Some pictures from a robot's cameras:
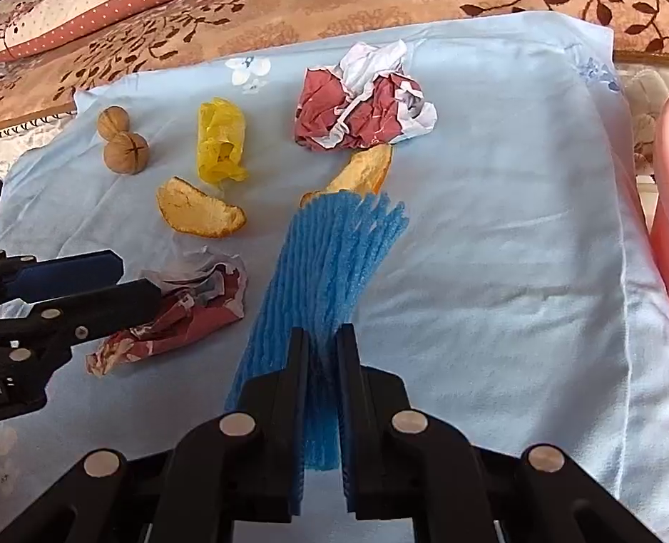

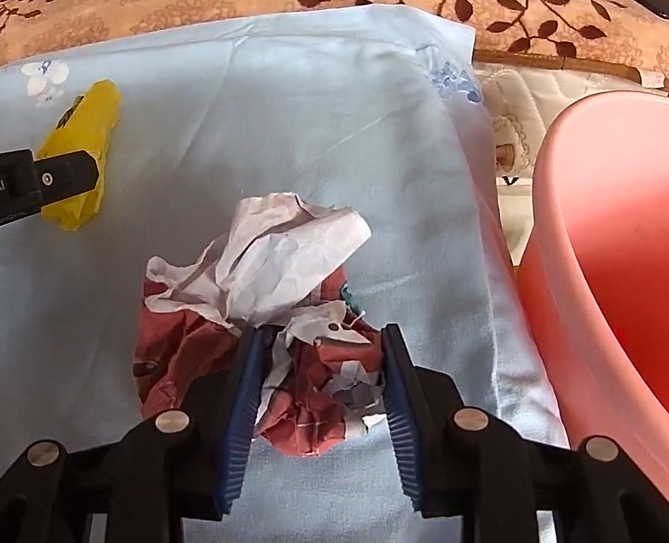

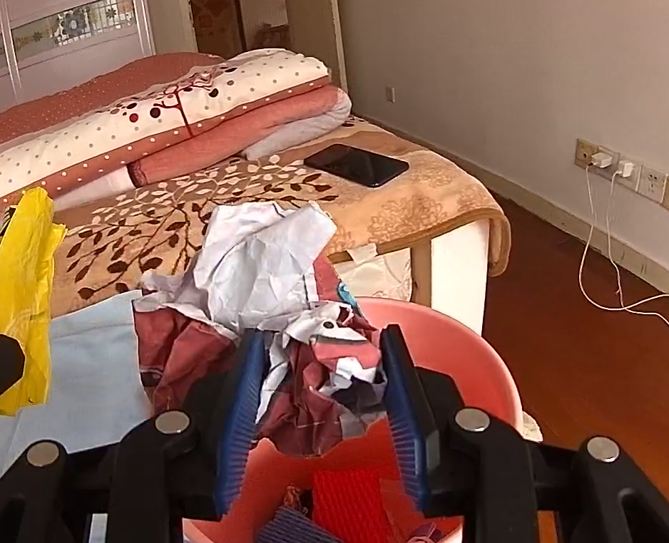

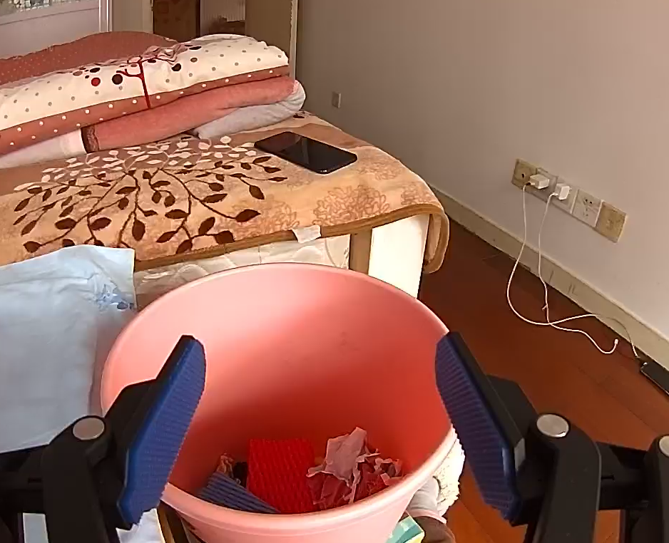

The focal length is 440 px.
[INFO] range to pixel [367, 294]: 338 mm.
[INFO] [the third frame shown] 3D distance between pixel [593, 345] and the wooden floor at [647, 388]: 178 mm.
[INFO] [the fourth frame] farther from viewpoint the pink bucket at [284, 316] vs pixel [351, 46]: Pixel [351, 46].
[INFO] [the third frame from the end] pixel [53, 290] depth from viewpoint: 162 mm.
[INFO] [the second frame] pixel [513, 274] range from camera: 162 mm.
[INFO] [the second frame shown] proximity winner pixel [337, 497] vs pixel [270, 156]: Pixel [337, 497].
